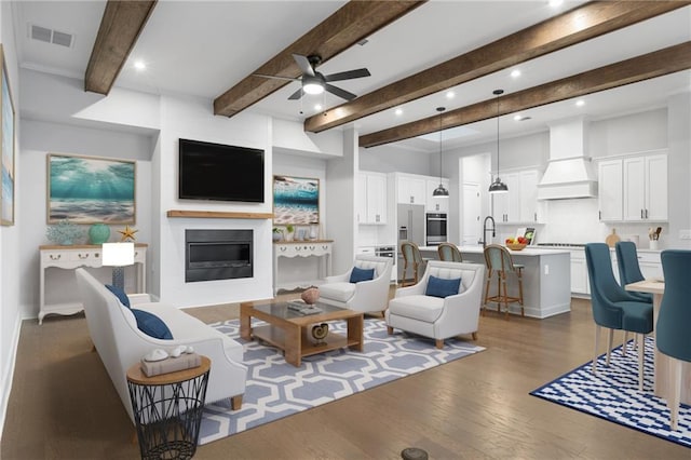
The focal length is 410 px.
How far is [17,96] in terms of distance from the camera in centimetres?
471

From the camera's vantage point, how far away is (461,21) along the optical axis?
3953 mm

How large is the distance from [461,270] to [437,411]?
6.78 ft

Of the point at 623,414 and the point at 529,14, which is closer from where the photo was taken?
the point at 623,414

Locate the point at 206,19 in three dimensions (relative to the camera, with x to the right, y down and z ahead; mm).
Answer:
(-1330, -2014, 3961)

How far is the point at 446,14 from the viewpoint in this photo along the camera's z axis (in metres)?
3.83

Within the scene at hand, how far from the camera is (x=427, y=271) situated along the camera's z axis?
15.9ft

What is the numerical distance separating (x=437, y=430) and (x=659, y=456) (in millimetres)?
1131

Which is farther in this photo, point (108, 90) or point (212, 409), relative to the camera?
point (108, 90)

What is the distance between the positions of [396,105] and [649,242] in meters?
4.61

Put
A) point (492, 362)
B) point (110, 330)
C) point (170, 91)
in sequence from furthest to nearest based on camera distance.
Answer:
1. point (170, 91)
2. point (492, 362)
3. point (110, 330)

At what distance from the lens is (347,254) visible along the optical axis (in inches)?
308

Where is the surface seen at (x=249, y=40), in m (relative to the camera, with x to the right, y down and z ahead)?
(-1.01, -2.01, 4.38)

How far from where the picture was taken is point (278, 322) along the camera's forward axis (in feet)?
12.3

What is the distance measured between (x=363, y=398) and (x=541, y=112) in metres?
5.94

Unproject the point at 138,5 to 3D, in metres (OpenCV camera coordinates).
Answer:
(-1.65, -1.79, 3.30)

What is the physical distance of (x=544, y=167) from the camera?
7906 millimetres

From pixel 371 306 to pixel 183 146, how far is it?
360cm

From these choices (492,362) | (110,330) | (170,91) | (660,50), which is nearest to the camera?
(110,330)

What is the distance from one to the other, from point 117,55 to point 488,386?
464cm

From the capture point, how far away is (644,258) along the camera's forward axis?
20.7 ft

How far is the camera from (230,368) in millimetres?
2609
